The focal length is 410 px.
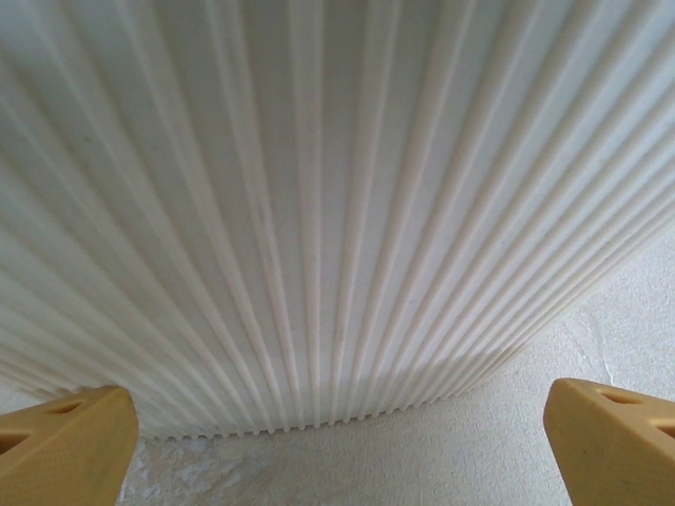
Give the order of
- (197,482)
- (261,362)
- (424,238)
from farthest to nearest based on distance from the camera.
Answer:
1. (197,482)
2. (261,362)
3. (424,238)

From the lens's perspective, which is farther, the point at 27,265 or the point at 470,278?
the point at 470,278

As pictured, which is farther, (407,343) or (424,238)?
(407,343)

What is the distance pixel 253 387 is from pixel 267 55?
0.092 metres

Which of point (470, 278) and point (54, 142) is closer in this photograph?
point (54, 142)

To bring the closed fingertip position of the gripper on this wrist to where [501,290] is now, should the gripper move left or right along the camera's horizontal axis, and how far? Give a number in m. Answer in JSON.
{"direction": "right", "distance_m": 0.037}

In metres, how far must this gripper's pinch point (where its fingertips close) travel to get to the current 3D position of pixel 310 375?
0.019

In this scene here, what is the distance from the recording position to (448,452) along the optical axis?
5.57 inches

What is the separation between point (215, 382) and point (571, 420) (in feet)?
0.272

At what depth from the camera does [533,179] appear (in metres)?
0.064

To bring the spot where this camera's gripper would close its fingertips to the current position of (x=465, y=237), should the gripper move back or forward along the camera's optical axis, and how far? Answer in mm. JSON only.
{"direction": "back", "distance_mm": 21}

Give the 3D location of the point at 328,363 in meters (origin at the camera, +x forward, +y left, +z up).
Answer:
(0.107, 0.001, -0.029)

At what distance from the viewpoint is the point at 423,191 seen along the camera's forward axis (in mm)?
62

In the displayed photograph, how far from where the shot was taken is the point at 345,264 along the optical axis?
0.241 feet

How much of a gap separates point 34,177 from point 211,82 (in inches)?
1.00

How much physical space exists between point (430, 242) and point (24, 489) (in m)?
0.076

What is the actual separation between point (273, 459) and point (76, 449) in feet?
0.263

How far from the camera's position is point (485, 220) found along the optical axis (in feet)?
0.230

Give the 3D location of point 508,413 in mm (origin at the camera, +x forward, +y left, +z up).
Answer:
(149, -64, -60)

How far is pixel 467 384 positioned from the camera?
0.479 feet

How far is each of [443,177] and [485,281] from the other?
0.035 m

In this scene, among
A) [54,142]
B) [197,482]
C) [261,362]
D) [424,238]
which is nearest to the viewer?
[54,142]

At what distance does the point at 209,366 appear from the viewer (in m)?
0.098

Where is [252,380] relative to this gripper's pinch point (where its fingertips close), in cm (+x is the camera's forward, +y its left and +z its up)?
(1.5, 2.2, 0.0)

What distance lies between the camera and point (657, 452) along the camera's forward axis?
6.3cm

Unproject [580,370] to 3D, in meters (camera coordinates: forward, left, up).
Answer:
(0.160, -0.097, -0.047)

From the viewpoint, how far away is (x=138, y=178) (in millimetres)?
52
